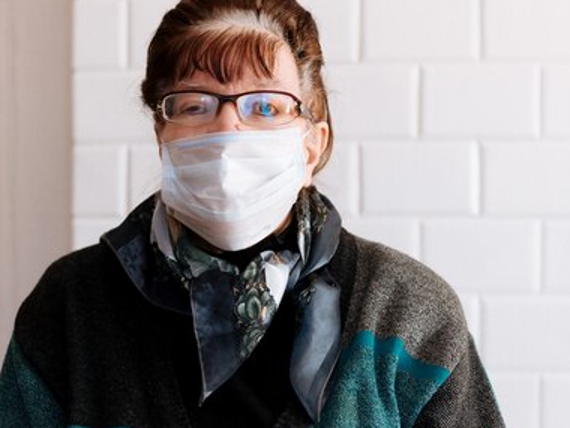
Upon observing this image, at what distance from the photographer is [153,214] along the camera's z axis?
4.01 feet

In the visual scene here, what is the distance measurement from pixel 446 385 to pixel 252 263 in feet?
0.85

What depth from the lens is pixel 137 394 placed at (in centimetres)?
113

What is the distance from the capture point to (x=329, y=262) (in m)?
1.19

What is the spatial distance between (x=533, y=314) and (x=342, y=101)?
1.35 ft

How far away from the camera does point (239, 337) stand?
112 cm

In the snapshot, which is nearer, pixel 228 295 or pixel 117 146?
pixel 228 295

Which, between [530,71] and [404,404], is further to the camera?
[530,71]

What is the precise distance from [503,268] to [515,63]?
0.96 ft

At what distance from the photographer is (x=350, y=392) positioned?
1119 millimetres

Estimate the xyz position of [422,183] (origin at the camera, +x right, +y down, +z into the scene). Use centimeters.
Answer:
(20, -4, 145)

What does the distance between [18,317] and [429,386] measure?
19.5 inches

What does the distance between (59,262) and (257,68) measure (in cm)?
36

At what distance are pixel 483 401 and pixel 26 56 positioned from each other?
35.9 inches

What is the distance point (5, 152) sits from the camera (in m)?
1.61

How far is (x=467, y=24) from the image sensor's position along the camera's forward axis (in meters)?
1.44

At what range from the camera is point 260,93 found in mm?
1120

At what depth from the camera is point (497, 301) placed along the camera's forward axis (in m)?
1.45

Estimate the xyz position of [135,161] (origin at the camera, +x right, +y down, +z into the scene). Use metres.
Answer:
(-0.22, -0.08, 1.48)

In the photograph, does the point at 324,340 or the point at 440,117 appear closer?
the point at 324,340

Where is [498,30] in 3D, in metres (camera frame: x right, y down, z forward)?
(0.31, -0.26, 1.44)
